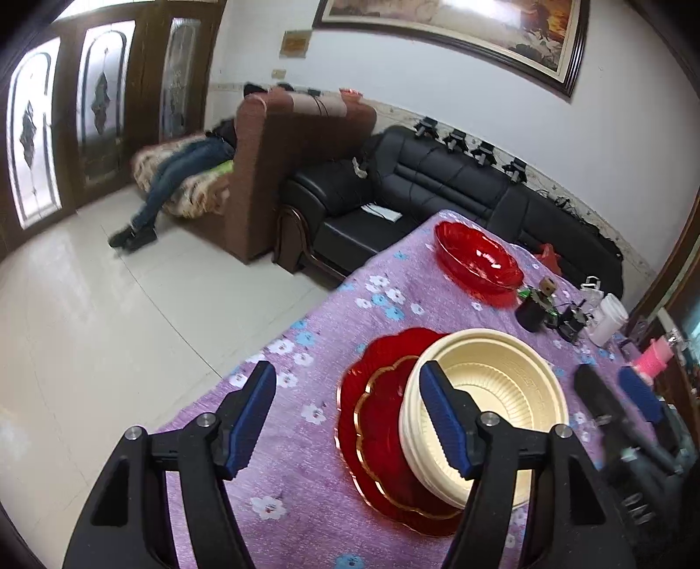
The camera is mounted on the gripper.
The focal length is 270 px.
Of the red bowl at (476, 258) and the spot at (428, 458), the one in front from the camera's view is the spot at (428, 458).
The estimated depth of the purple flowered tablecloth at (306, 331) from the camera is 28.4 cm.
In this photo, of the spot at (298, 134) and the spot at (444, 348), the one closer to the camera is the spot at (444, 348).
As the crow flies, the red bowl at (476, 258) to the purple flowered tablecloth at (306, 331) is 41.1 cm.
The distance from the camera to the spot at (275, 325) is 123.1 cm.
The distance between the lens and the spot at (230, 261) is 145.6 cm.
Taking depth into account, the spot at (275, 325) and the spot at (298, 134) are 92.3 cm apart.
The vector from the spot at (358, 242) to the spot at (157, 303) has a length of 105.4 cm.
